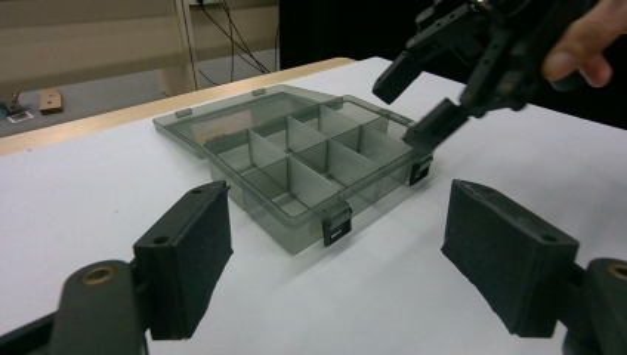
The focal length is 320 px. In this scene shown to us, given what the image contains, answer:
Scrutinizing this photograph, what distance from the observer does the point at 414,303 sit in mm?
214

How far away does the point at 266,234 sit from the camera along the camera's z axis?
0.26m

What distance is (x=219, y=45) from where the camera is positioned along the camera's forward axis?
5.519 feet

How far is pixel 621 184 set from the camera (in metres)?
0.34

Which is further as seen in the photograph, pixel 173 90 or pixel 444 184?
pixel 173 90

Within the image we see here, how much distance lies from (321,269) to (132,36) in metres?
1.60

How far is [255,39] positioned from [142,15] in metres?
0.58

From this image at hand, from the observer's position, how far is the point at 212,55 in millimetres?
1691

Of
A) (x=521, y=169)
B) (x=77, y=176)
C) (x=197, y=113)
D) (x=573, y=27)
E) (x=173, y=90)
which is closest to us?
(x=573, y=27)

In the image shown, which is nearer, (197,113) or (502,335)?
(502,335)

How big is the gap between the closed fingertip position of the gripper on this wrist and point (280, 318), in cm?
12.5

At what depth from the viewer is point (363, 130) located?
330 mm

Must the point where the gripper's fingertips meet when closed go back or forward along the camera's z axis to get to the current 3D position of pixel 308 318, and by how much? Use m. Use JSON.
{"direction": "forward", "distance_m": 0.090}

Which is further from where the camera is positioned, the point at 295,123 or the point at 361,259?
the point at 295,123

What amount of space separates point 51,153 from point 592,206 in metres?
0.56

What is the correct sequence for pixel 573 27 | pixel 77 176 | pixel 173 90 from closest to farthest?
pixel 573 27 < pixel 77 176 < pixel 173 90

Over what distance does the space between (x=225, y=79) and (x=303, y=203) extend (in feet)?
6.97

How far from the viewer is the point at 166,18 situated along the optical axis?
1455mm

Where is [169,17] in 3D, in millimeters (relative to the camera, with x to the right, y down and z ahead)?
(-655, -735, 1458)

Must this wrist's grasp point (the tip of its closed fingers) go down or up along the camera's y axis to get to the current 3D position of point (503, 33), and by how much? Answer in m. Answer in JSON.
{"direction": "up", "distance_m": 0.097}

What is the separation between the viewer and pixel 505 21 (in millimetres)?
196

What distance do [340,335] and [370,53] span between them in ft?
4.07

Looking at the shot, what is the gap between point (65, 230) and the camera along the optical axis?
0.25 metres

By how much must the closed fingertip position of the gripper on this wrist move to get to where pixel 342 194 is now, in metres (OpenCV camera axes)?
(0.012, 0.006, 0.127)

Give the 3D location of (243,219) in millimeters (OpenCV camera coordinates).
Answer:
(-59, 36, 273)

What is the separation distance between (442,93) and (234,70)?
1893mm

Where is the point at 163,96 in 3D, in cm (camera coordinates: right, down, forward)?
(-97.5, -52.7, 209.1)
